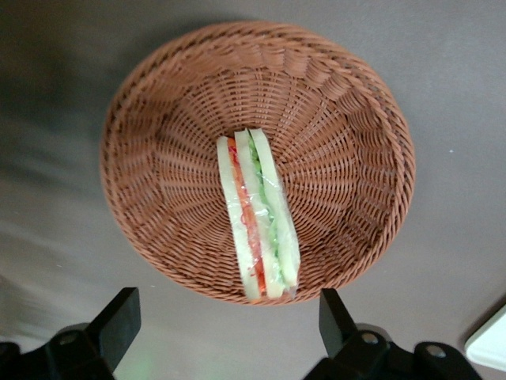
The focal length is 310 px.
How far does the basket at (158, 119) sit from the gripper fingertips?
204 millimeters
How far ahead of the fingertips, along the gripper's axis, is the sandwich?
103 millimeters
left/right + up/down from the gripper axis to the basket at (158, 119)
82 millimeters to the left and 102 millimeters up
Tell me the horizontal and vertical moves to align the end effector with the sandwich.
16 millimeters to the right and 15 millimeters up
